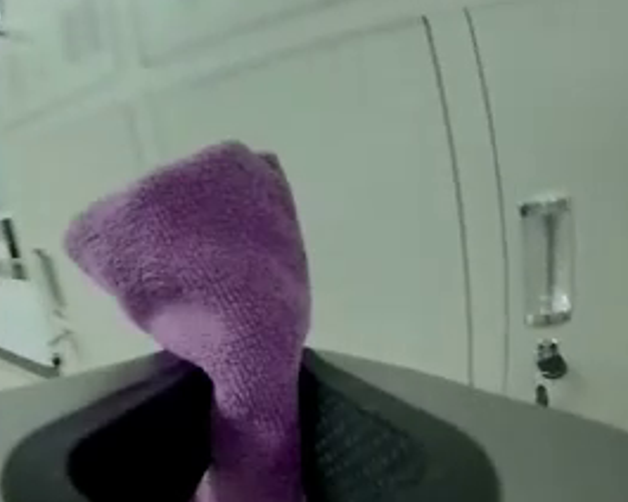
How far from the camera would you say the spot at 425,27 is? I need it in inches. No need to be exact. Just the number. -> 9
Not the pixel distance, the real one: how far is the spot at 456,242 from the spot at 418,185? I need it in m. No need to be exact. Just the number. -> 0.06
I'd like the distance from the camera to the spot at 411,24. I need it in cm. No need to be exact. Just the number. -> 23
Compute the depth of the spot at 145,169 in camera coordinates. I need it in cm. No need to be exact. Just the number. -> 33
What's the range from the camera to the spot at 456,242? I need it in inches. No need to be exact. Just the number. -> 11
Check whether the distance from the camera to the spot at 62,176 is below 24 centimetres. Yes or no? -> No
